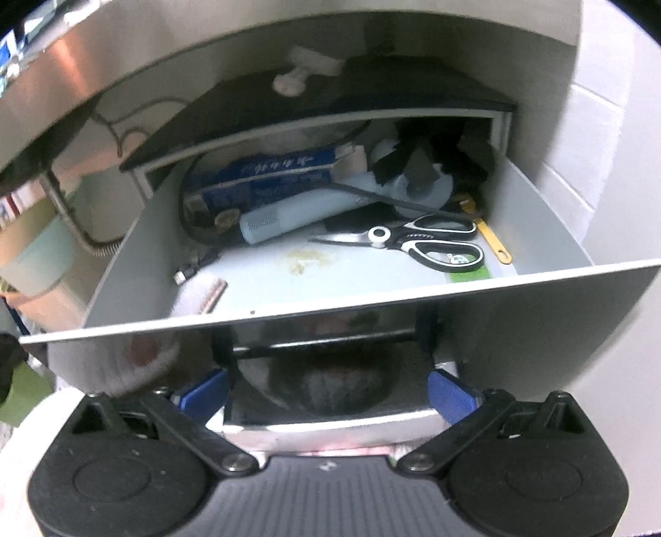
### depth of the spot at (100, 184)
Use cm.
Approx. 65.4 cm.

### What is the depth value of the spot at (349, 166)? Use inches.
Approx. 13.9 in.

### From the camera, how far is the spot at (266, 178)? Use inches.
Approx. 14.3 in.

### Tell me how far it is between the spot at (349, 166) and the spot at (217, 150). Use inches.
Approx. 7.2 in.

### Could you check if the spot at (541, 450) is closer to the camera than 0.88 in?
No.

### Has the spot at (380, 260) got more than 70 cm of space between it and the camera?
No.

